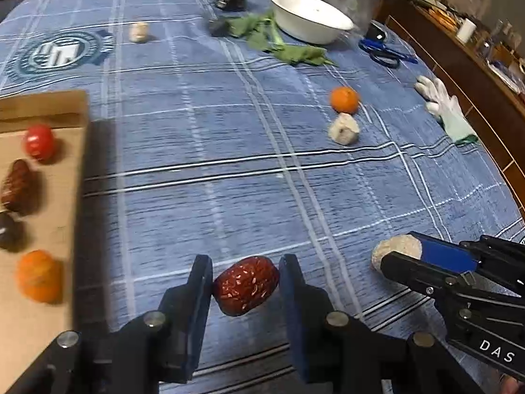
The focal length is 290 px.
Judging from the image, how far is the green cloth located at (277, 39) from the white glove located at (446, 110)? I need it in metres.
0.290 m

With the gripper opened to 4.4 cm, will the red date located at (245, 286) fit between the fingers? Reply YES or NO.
YES

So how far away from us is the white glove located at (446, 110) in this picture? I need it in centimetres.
37.2 cm from the camera.

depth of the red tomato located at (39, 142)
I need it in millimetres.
Depth: 184 mm.

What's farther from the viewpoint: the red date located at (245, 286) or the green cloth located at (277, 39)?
The green cloth lies farther out.

